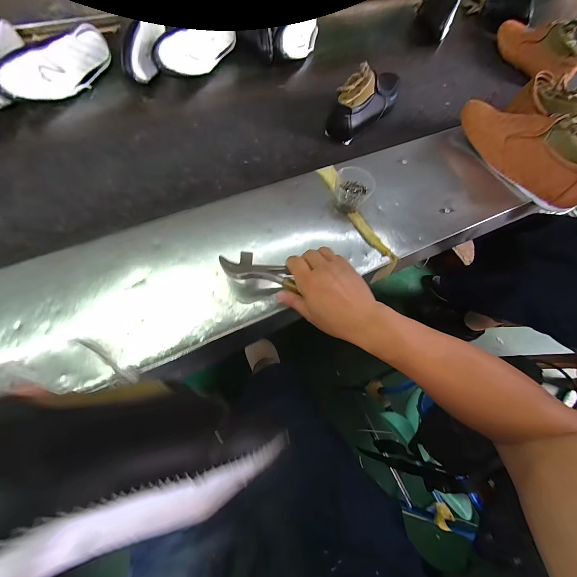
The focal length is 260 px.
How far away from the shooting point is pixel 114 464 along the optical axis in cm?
14.2

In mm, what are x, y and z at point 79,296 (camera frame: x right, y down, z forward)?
(-287, 11, 356)

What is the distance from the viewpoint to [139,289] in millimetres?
371

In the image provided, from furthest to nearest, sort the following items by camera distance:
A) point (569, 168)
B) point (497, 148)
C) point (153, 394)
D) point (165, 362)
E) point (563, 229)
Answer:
point (563, 229) > point (497, 148) > point (569, 168) > point (165, 362) > point (153, 394)

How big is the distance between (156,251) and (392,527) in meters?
0.550

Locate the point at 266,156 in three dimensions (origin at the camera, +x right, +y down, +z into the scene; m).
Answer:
(-0.046, -0.280, 0.547)

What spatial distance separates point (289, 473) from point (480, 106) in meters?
0.767

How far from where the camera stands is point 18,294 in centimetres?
34.9

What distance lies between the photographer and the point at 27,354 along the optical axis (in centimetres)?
32.4

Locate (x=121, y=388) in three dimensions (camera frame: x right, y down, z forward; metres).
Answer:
(-0.117, 0.070, 0.181)

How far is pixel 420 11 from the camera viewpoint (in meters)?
0.822

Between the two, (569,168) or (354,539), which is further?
(569,168)

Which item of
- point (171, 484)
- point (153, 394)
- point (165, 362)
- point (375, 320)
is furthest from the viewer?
point (165, 362)

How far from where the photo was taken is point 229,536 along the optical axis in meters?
0.380

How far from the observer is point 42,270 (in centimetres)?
37.2

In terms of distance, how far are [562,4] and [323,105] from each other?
1494 mm

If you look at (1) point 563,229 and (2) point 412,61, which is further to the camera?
(2) point 412,61

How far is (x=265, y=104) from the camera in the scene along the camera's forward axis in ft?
2.057

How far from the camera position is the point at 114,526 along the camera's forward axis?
138mm

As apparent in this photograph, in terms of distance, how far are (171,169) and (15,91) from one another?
0.360 m

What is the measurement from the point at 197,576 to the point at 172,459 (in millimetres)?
339

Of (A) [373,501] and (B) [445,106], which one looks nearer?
(A) [373,501]

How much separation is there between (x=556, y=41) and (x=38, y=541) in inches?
48.89
